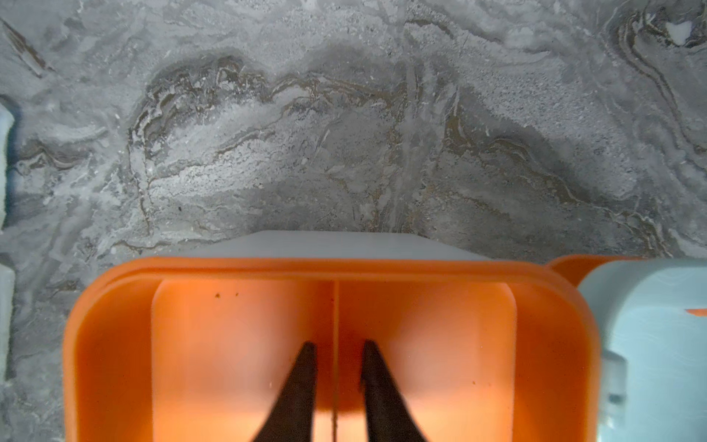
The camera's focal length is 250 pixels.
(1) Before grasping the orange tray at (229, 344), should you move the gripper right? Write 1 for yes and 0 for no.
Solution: 0
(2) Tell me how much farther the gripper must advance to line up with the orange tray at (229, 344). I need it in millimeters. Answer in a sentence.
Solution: Depth-wise, along the approach, the orange tray at (229, 344) lies in front of the fingers by 6 mm.
